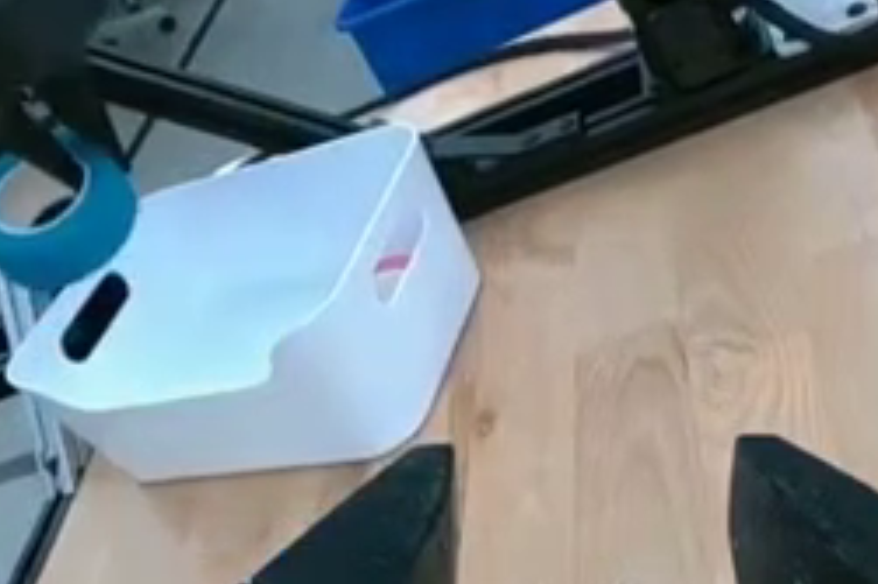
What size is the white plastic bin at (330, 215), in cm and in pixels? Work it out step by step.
True span ≈ 21.3 cm
Opposite edges: (32, 394), (475, 263)
Span in the image = √((475 - 32)² + (394 - 263)²) = 462 px
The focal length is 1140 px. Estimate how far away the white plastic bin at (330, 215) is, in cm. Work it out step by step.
Depth = focal length · true span / span in the image = 1140 · 21.3 / 462 = 52.6 cm
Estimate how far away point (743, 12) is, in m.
0.537
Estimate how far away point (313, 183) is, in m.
0.548
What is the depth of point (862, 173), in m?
0.470
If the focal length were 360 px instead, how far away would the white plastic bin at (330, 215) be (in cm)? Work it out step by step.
Depth = focal length · true span / span in the image = 360 · 21.3 / 462 = 16.6 cm
